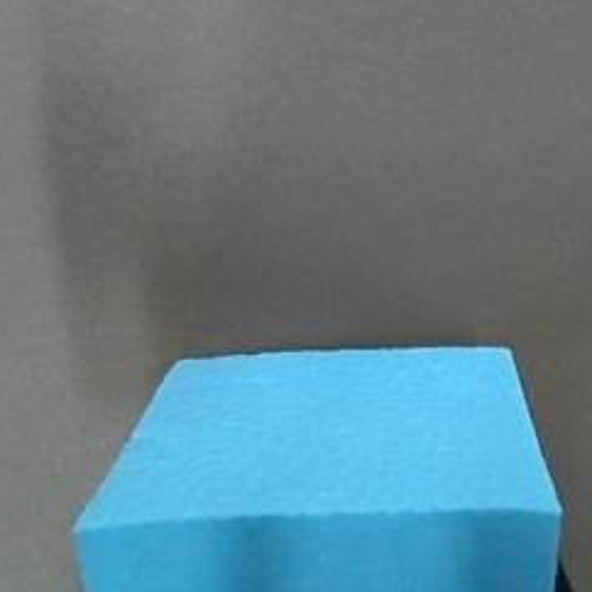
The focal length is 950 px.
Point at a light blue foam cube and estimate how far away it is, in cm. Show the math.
Position in the image: (319, 532)
Edge pixels: (81, 568), (554, 568)
Size in the image = 554 - 81 = 473 px
Actual size: about 5.7 cm
Distance = focal length * actual size / size in the image = 950 * 5.7 / 473 = 11.4 cm
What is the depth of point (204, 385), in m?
0.154
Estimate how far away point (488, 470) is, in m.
0.122
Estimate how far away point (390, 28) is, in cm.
16.6
